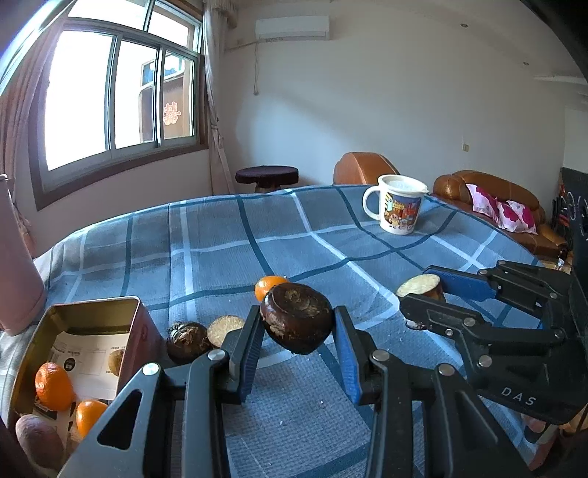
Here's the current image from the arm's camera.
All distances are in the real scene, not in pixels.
How far would I have to move to get from the spot at (272, 102) to the spot at (205, 182) in a straight line? Answer in a sentence.
Answer:
That's roughly 114cm.
Which is nearer to us in this shot, the spot at (144, 199) or the spot at (199, 93)? Answer in a sentence.
Answer:
The spot at (144, 199) is in front.
Need the closer of the spot at (413, 165) and the spot at (472, 189) to the camera. Answer in a sentence.
Answer:
The spot at (472, 189) is in front.
Depth estimate for the spot at (205, 182), please. Tell me briefly.
Answer:
Roughly 215cm.
Estimate the real-world distance between the spot at (199, 93) and the spot at (144, 199). Tell me briefly.
Answer:
132cm or so.
How far off is the spot at (412, 91) from whoever took this picture? Tell me briefly.
Answer:
Approximately 176cm.
